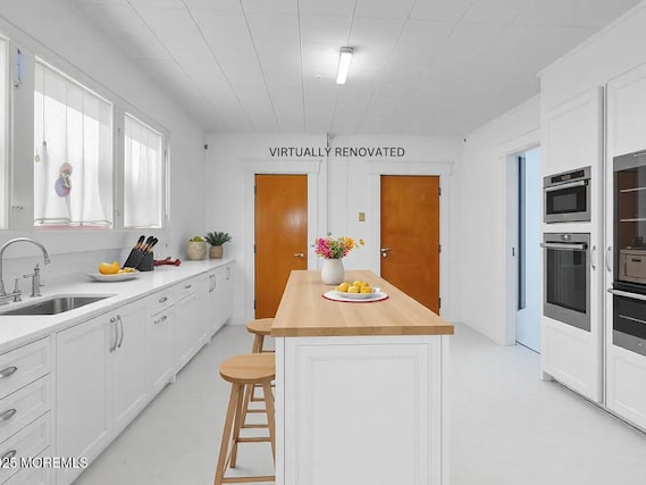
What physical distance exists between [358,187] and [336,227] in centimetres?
63

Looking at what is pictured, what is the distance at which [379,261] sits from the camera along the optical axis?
590cm

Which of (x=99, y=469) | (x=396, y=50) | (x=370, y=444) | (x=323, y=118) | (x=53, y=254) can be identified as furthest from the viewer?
(x=323, y=118)

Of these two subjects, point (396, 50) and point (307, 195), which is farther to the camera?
point (307, 195)

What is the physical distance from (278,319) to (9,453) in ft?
3.39

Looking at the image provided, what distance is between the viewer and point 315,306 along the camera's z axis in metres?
2.08

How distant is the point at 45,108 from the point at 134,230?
134 centimetres

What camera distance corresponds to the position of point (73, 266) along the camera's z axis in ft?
9.64

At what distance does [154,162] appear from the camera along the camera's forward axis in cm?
416

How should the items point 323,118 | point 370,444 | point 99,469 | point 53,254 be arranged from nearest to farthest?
point 370,444
point 99,469
point 53,254
point 323,118

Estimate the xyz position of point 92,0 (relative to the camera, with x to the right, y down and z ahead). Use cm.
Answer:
(-137, -144, 259)

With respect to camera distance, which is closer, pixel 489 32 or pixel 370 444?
pixel 370 444

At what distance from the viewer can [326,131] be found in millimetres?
5685

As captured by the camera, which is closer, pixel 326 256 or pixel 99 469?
pixel 99 469

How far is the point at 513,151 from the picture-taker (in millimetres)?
4523

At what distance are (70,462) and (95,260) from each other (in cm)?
166

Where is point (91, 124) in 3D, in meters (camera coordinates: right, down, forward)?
(-1.60, -0.82, 3.01)

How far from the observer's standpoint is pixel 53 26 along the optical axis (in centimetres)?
253

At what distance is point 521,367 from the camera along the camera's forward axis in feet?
12.8

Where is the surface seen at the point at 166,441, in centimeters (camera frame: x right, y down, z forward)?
(-91, 116, 253)

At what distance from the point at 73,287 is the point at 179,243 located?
2201 mm

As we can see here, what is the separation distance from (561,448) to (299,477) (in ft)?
5.45

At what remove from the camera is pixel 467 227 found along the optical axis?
5784mm
